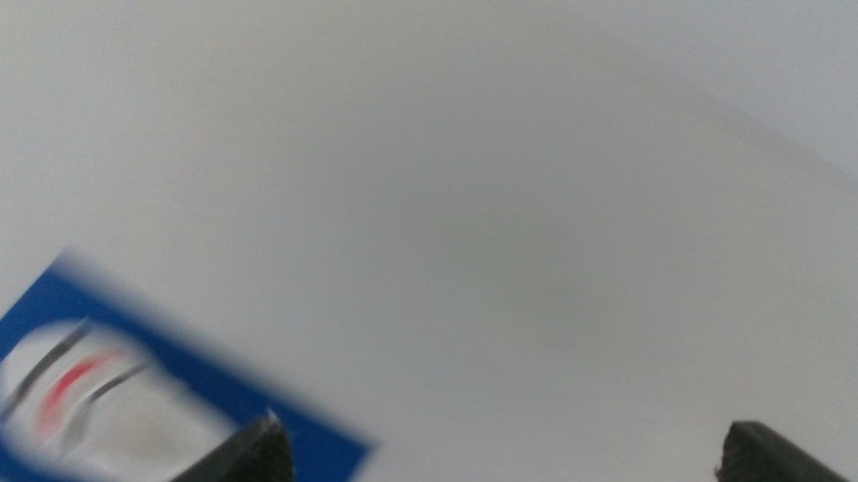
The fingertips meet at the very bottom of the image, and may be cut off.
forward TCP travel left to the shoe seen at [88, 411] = 18 centimeters.
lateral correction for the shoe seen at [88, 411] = Left.
